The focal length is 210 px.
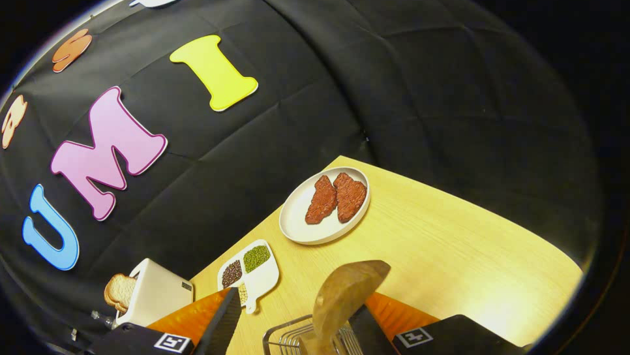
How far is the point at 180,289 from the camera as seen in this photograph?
1.132 ft

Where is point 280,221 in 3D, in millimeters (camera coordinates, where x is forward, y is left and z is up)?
(411, 68, -101)

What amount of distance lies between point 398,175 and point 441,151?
41.2 centimetres

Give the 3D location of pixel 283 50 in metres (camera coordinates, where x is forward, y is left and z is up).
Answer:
(0.581, 0.086, 0.493)

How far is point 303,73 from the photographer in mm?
633

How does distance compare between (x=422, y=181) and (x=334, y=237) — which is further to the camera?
(x=422, y=181)

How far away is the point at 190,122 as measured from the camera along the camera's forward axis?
483 mm

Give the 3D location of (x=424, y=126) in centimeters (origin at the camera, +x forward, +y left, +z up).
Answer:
(63.8, -38.2, 20.6)

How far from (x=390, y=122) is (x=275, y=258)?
2.068ft

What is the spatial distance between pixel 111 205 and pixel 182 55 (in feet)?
1.78

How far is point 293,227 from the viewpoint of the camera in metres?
0.40

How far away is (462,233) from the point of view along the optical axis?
226 mm

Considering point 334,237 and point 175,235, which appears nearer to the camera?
point 334,237

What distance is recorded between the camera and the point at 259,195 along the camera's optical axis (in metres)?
0.62

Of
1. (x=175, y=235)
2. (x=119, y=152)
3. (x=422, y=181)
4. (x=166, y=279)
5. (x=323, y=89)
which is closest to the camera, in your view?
(x=166, y=279)

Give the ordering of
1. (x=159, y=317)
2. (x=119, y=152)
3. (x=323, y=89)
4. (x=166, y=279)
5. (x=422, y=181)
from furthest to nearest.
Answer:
(x=422, y=181) > (x=323, y=89) > (x=119, y=152) > (x=166, y=279) > (x=159, y=317)

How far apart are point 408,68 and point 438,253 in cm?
59.6

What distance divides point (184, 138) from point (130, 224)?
33.3 centimetres

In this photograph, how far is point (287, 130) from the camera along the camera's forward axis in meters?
0.64

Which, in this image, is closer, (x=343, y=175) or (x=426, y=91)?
(x=343, y=175)

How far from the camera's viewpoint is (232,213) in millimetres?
581

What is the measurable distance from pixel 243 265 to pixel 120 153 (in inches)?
18.89

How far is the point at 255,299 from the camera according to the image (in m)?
0.28
